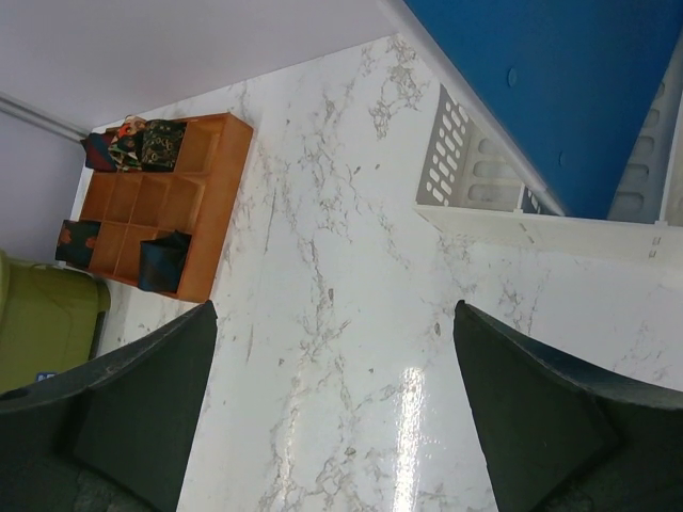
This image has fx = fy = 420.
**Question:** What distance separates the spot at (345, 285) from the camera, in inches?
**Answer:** about 18 inches

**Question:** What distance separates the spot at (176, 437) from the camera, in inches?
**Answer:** about 4 inches

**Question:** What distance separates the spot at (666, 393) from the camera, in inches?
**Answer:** about 3 inches

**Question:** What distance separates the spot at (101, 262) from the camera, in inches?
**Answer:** about 27 inches

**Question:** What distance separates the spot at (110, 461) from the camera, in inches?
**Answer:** about 3 inches

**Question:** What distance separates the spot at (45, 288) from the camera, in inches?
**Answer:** about 24 inches

